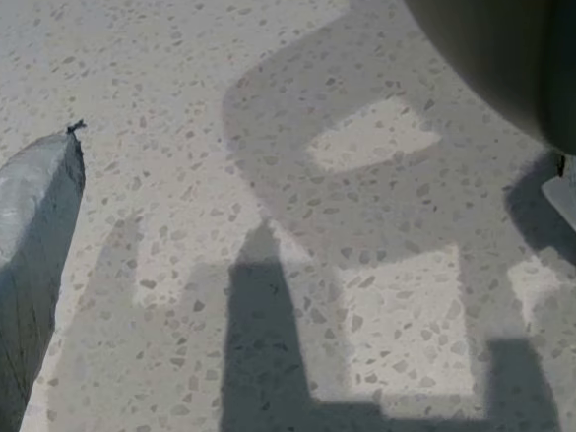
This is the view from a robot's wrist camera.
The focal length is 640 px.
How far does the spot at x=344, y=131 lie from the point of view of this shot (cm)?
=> Roughly 22.0 centimeters from the viewpoint.
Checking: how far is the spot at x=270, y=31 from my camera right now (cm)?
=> 24.7 centimeters from the camera.
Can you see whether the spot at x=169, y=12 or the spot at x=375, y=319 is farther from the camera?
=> The spot at x=169, y=12, I'd say.
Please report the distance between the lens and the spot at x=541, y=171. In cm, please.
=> That's 20.1 centimeters.
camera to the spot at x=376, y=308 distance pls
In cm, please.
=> Estimated at 18.9 centimeters.
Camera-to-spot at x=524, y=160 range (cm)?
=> The spot at x=524, y=160 sits about 20.4 centimeters away.
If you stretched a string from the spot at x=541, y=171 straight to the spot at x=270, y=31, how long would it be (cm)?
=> I'd say 11.3 centimeters.
